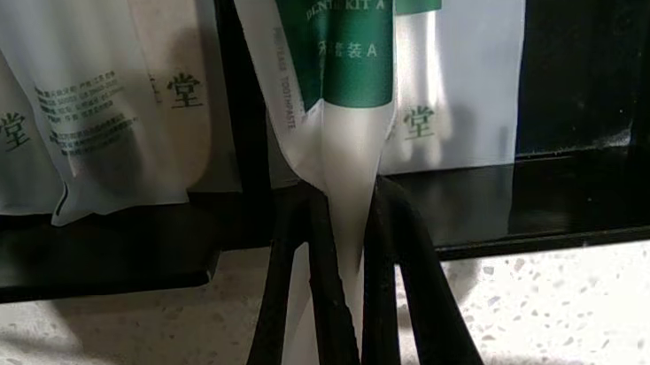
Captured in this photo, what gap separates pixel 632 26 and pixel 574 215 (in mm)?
54

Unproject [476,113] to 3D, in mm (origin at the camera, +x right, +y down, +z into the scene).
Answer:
(40, -18, 158)

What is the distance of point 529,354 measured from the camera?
21.2cm

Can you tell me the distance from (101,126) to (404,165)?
0.265 ft

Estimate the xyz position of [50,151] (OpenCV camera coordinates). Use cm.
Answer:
(-7.3, -0.8, 15.0)

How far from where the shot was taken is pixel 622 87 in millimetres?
162

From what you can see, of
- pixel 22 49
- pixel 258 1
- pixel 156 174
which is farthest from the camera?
pixel 156 174

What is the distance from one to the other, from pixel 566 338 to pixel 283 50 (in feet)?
0.516

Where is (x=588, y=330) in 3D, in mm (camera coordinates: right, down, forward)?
(95, 54, 209)

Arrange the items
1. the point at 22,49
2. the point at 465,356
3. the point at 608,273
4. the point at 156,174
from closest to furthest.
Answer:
the point at 465,356
the point at 22,49
the point at 156,174
the point at 608,273

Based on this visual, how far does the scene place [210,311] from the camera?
0.651ft

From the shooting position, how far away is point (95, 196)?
0.151m

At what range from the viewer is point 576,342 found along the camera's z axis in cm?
21.1

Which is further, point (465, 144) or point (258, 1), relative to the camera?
point (465, 144)

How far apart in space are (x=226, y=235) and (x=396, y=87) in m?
0.058

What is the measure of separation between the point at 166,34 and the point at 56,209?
5.7 cm

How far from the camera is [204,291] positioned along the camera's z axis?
195 millimetres

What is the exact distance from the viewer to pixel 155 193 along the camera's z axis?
0.158m

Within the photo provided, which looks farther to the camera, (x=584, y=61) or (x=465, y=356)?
(x=584, y=61)

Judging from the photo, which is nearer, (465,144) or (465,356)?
(465,356)

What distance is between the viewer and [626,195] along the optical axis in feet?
0.477

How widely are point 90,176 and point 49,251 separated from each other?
0.073ft

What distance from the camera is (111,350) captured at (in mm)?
203
